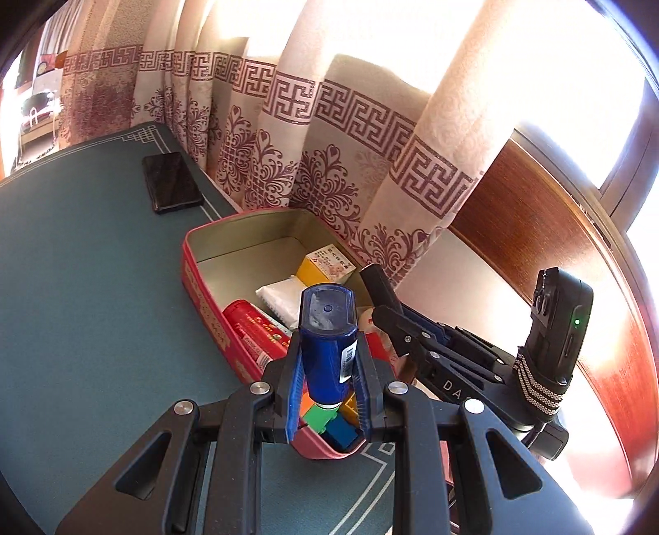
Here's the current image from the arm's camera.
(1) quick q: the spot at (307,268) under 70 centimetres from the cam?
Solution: Yes
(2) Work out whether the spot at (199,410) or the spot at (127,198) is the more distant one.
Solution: spot at (127,198)
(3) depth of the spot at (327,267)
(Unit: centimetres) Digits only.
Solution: 28.5
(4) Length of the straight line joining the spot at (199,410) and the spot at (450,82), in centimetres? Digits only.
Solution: 25.1
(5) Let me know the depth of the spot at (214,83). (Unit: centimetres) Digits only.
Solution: 30.2
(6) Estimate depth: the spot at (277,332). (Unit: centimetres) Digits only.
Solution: 18.3
